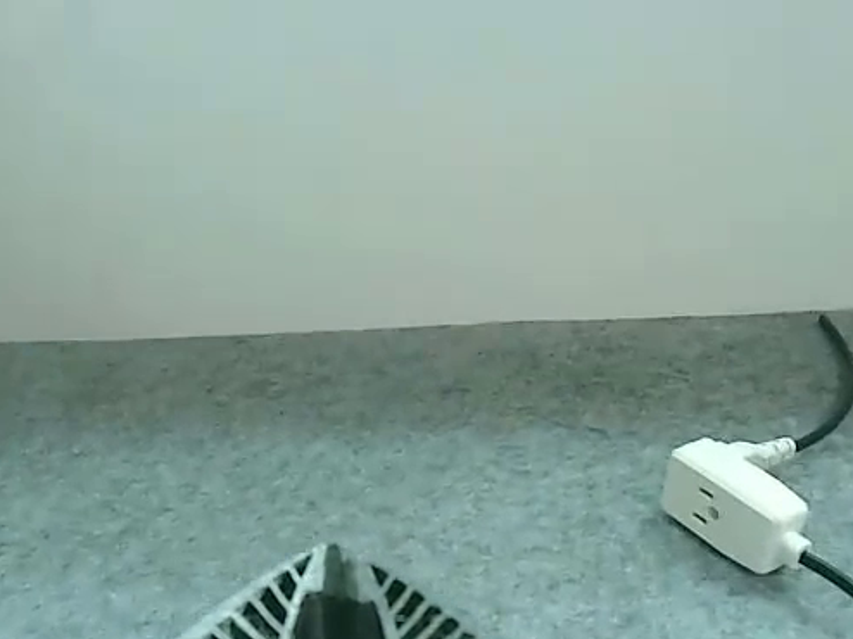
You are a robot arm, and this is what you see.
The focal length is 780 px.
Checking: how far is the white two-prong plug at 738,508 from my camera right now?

The white two-prong plug at 738,508 is at a depth of 33.5 centimetres.

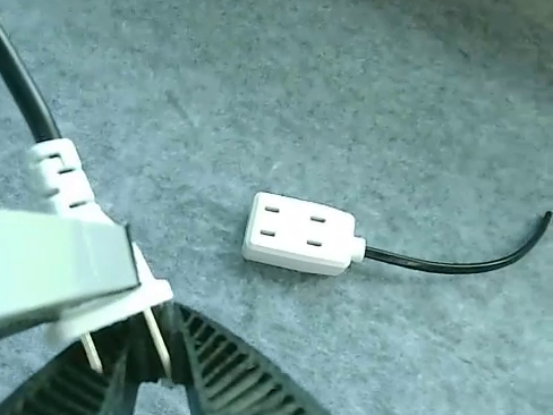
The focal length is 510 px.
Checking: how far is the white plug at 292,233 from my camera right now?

The white plug at 292,233 is at a depth of 24.2 centimetres.

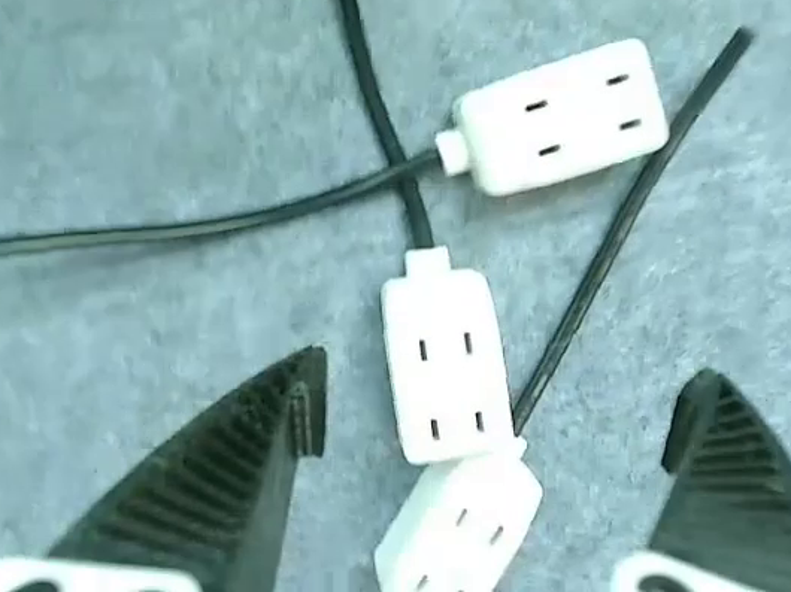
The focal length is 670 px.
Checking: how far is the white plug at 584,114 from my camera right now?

The white plug at 584,114 is at a depth of 18.5 centimetres.

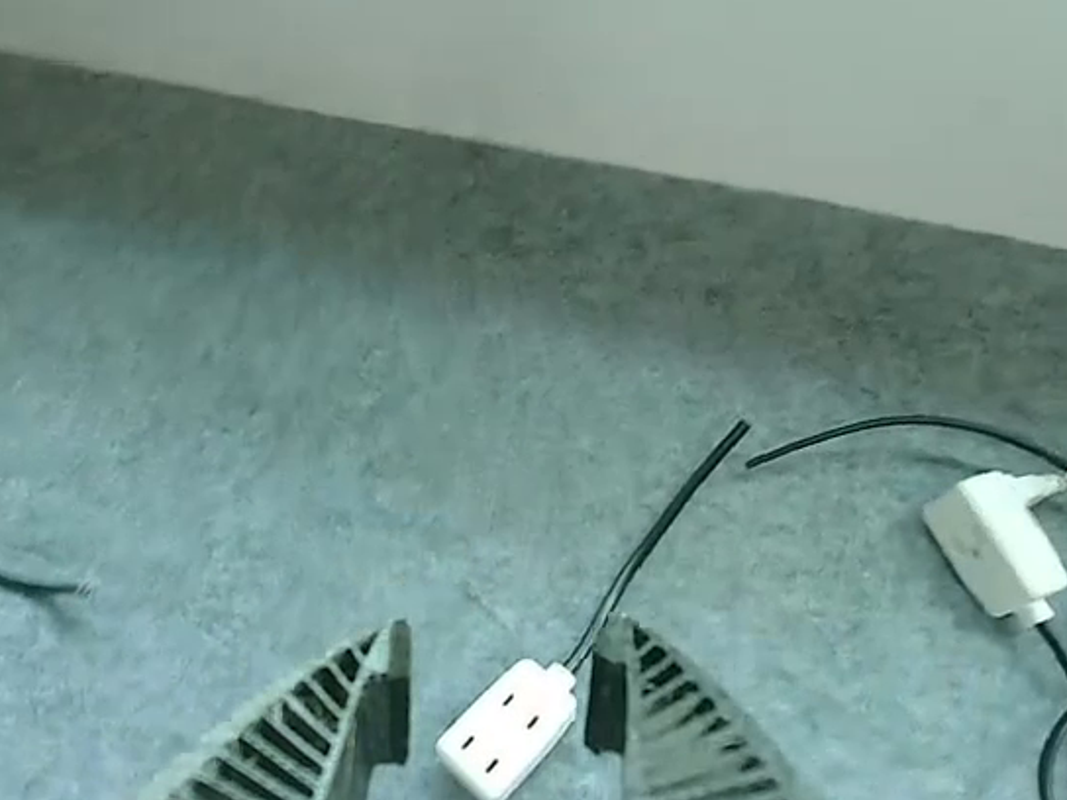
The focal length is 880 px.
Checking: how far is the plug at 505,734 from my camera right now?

The plug at 505,734 is at a depth of 32.7 centimetres.

